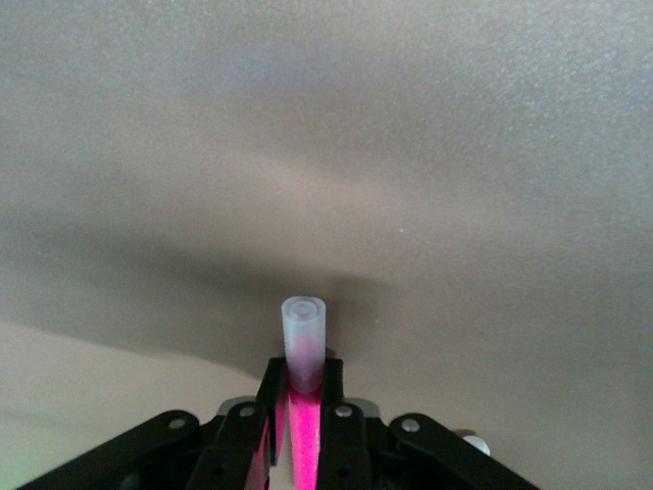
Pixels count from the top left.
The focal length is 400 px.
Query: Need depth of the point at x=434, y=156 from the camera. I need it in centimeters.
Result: 11
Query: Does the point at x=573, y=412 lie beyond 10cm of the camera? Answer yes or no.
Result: Yes
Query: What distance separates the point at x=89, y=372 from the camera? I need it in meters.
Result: 0.17
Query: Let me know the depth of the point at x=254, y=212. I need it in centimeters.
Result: 13
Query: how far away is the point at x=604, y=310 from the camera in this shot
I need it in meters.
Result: 0.14
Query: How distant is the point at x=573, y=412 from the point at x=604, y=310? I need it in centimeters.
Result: 6
